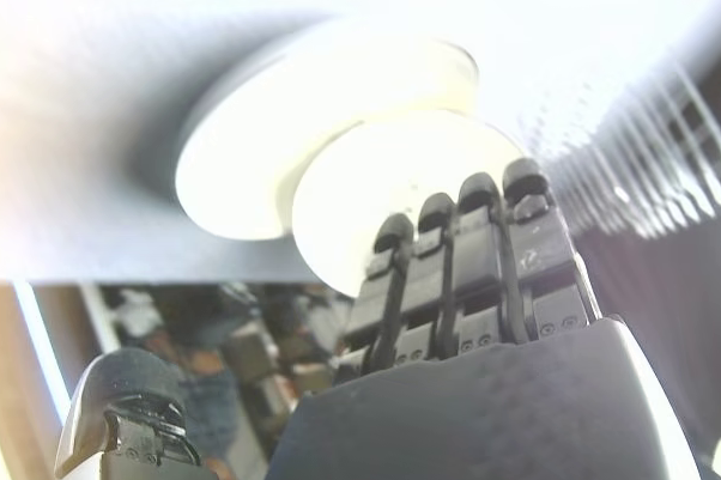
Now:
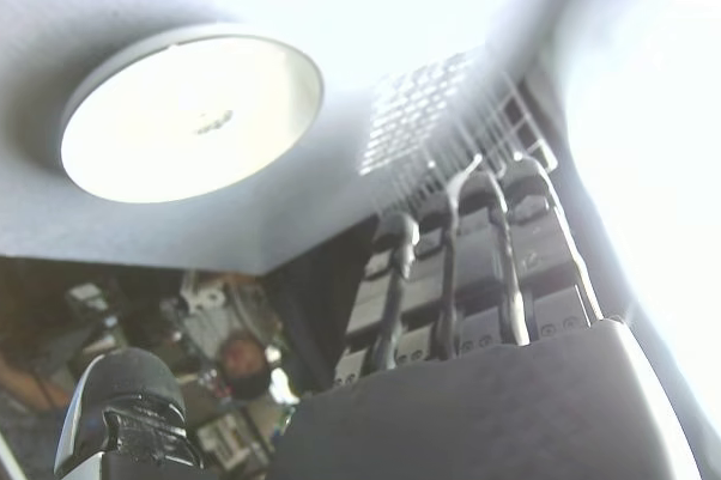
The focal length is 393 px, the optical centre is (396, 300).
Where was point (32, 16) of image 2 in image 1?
[133, 36]
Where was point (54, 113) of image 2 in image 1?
[171, 145]
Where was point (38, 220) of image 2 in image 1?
[167, 248]
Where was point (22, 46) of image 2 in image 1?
[126, 74]
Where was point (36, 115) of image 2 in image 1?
[152, 149]
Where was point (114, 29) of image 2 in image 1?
[228, 44]
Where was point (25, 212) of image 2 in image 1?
[154, 242]
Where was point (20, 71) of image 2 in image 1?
[129, 103]
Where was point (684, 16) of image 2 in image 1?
out of view
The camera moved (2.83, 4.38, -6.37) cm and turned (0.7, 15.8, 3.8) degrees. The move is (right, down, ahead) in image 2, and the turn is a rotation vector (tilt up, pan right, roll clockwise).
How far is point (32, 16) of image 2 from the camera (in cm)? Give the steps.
Match in image 1: (133, 36)
Lens distortion: too large to triangulate
Depth by eye ≈ 18.2 cm
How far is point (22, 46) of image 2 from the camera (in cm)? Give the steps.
Match in image 1: (126, 74)
Lens distortion: too large to triangulate
Depth by eye ≈ 19.2 cm
